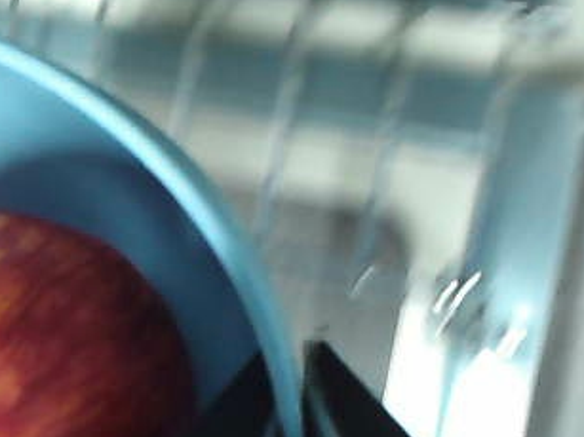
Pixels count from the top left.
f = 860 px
What's the distance to pixel (40, 282) from the camera position?
[1] 5.0 inches
[2] 2.2 inches
[3] 1.4 inches
[4] 3.3 inches
[1] 5.0 inches
Given pixel (145, 149) and pixel (238, 10), return the one closer to the camera.
[1] pixel (145, 149)
[2] pixel (238, 10)
[1] pixel (145, 149)
Is pixel (314, 291) nearer the camera than pixel (172, 337) is?
[1] Yes
[2] No
[2] No
how far away is pixel (210, 316) from the camera in this shot
[1] 5.5 inches
[2] 10.5 inches
[3] 20.0 inches
[1] 5.5 inches
For the log: distance between pixel (314, 291) and pixel (23, 382)?
[1] 5.6 inches
[2] 2.9 inches
[1] 5.6 inches
What depth does the camera see pixel (23, 382) at?
[1] 20.9 inches
[2] 2.2 inches
[3] 9.8 inches
[4] 4.6 inches
[4] 4.6 inches
